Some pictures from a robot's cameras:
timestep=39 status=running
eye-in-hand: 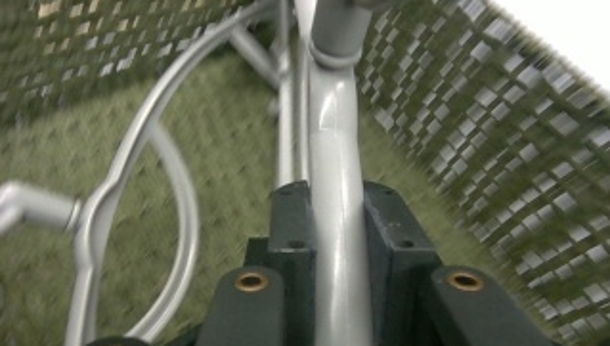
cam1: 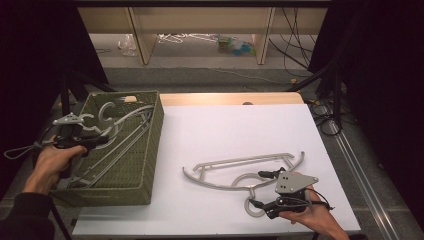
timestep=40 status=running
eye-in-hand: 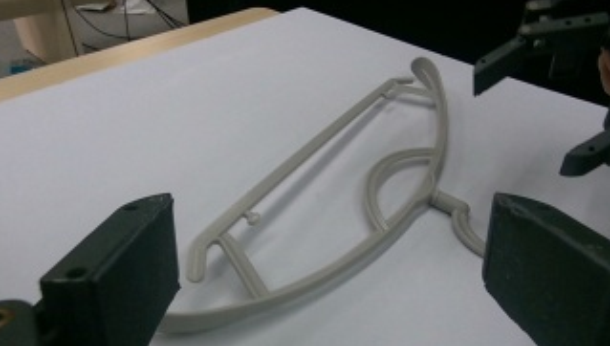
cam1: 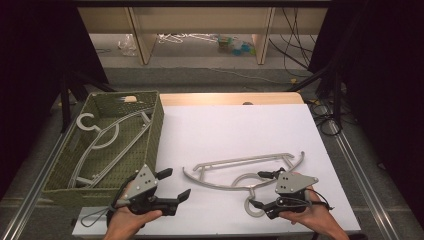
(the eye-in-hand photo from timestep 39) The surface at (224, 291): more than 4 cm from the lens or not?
Yes.
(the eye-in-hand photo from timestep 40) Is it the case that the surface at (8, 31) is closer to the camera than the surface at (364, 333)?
No.
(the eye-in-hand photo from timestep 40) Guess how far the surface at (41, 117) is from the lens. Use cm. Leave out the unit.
38.3
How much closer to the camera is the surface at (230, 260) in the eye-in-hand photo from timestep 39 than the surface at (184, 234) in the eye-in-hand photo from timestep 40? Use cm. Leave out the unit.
6.1
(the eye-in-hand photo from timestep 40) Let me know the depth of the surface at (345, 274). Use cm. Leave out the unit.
27.0
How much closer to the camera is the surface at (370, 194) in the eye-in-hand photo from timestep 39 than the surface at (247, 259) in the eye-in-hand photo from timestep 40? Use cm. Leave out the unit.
16.2
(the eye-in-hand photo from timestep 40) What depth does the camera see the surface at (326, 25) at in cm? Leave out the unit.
63.4
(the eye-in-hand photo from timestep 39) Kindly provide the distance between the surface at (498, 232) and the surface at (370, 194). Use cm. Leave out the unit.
15.7
